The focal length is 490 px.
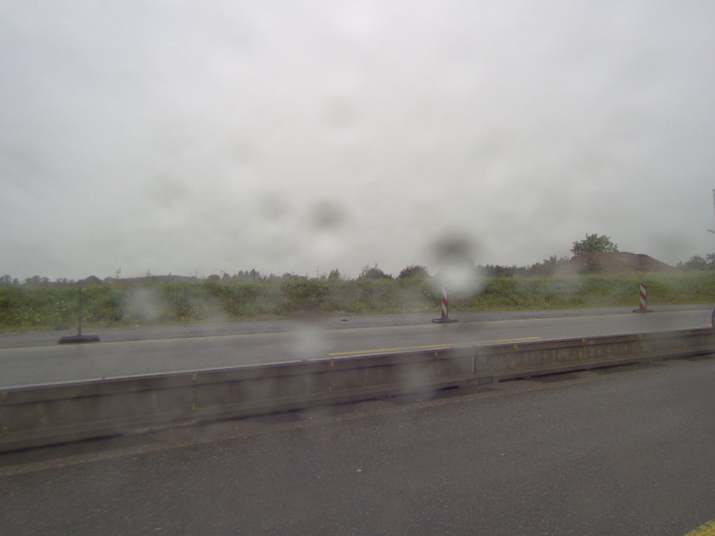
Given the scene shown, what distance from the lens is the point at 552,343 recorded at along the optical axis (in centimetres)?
752

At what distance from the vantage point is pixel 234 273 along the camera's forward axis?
2498 centimetres

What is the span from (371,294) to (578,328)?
54.1 ft

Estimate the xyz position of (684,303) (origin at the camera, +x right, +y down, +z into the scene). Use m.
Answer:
(4.70, 0.49, 7.11)

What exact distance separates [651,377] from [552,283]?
26.3 m

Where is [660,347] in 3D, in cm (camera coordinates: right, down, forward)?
(441, 111, 719)

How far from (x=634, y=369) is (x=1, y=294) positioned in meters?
19.1

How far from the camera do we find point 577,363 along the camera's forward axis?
7.64 meters

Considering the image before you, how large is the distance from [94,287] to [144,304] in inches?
85.8

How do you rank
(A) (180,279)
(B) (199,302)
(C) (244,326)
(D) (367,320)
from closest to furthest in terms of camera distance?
(C) (244,326) < (D) (367,320) < (B) (199,302) < (A) (180,279)

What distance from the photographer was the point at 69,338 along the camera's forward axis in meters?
10.5

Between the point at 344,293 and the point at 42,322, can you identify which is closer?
the point at 42,322

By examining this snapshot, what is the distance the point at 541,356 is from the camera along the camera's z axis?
289 inches

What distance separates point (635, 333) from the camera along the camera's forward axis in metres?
8.39

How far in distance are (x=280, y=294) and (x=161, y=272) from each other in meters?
6.20

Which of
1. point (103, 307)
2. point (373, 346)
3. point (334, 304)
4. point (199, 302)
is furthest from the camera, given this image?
point (334, 304)

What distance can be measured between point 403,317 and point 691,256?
9.59m

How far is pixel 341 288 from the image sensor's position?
23.7 meters

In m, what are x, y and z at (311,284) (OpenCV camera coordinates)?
(-2.24, 0.77, 23.27)

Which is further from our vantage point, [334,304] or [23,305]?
[334,304]

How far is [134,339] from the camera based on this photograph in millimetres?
10432

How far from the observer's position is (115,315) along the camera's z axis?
17723 millimetres

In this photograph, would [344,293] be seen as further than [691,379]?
Yes
